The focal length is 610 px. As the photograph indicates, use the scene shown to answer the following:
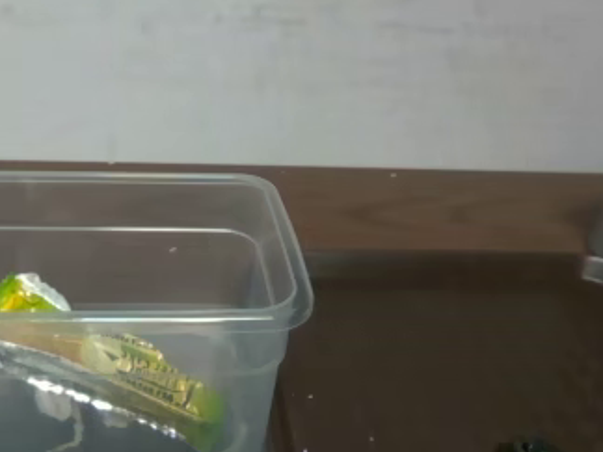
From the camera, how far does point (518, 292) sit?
46.2cm

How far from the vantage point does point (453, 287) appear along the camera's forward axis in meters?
0.46

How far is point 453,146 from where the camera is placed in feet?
2.17

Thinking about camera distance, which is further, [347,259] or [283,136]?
[283,136]

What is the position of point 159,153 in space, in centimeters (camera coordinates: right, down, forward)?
(-14.5, -7.4, 60.5)

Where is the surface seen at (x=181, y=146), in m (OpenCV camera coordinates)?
(-0.122, -0.081, 0.605)

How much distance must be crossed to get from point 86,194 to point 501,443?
259mm

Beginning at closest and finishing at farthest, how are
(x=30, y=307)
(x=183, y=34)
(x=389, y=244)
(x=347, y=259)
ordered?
(x=30, y=307), (x=347, y=259), (x=389, y=244), (x=183, y=34)

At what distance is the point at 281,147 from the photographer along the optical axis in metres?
0.63

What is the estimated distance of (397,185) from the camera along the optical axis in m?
0.62

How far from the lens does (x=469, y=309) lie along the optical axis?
43.5 centimetres

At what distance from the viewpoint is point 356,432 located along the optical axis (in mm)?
320

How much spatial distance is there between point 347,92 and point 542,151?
22.3 cm

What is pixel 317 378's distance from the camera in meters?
0.35

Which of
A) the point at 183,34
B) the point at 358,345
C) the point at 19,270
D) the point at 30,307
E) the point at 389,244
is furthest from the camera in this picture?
the point at 183,34

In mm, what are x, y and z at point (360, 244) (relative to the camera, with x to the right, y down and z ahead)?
(45, 16, 503)

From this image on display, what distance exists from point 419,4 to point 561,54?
154 millimetres

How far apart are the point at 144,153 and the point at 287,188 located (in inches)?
5.94

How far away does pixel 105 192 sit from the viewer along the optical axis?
327 millimetres

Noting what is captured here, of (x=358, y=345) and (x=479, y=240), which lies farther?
(x=479, y=240)

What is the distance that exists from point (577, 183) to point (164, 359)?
554 millimetres

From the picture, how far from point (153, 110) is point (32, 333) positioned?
40.3 cm

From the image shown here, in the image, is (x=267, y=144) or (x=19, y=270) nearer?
(x=19, y=270)
